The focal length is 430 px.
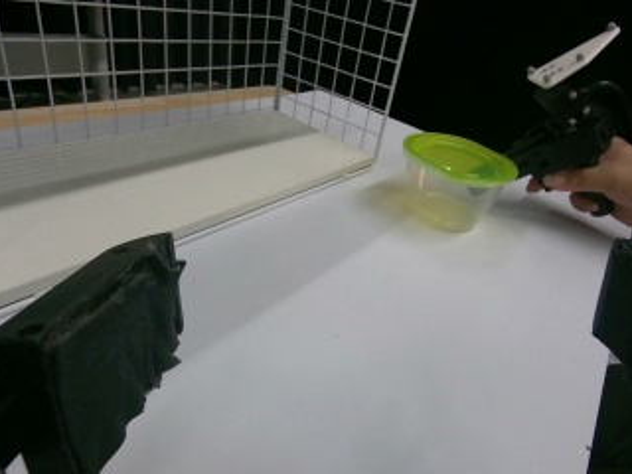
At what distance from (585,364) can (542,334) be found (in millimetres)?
31

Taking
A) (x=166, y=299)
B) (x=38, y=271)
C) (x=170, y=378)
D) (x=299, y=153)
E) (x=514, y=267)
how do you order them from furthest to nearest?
1. (x=299, y=153)
2. (x=514, y=267)
3. (x=38, y=271)
4. (x=170, y=378)
5. (x=166, y=299)

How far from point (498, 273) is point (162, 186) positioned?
0.276 meters

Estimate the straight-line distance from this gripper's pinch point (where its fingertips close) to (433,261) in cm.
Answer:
24.2

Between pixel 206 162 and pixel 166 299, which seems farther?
pixel 206 162

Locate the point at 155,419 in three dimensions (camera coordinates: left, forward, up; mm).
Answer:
(71, 195, -81)

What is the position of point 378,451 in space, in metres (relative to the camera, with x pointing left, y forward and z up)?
(-0.029, 0.198, -0.100)

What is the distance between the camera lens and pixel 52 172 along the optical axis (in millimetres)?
326

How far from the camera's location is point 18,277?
0.771 ft

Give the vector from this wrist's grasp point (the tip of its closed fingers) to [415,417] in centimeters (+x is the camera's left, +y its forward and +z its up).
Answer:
(-3.3, 10.3, -8.5)

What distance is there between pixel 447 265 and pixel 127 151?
0.936 feet

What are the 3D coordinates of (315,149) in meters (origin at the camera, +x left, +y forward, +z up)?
(0.000, 0.458, 0.093)

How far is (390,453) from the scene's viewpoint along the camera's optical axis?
0.197m

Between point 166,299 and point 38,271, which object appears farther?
point 38,271

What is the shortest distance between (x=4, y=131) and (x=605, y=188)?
0.549m

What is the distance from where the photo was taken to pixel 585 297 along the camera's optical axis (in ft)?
1.103

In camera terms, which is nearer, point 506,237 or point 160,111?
point 506,237

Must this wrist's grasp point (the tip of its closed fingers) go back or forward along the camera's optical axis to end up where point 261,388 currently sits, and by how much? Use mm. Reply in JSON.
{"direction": "forward", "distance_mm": 105}

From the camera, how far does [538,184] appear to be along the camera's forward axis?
0.428 m

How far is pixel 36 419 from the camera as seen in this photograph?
0.203 feet

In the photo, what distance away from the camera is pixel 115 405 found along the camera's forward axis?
7.4cm

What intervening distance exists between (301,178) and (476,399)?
24.1 cm

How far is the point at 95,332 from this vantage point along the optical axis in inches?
2.68

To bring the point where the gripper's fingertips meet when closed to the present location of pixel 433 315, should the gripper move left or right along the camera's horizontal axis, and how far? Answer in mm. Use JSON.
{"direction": "right", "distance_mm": 62}

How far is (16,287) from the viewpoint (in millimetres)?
229

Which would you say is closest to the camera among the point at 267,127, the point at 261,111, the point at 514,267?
the point at 514,267

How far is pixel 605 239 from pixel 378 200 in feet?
0.825
